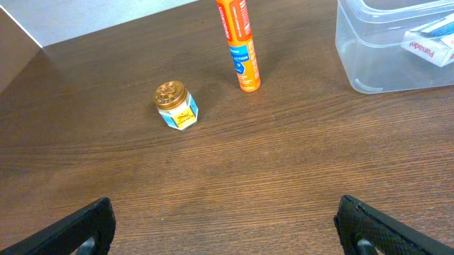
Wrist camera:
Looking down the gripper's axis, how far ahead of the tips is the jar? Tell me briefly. About 176 mm, forward only.
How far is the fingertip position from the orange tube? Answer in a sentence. Distance is 202 mm.
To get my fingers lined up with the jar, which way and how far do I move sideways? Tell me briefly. 60 mm left, approximately.
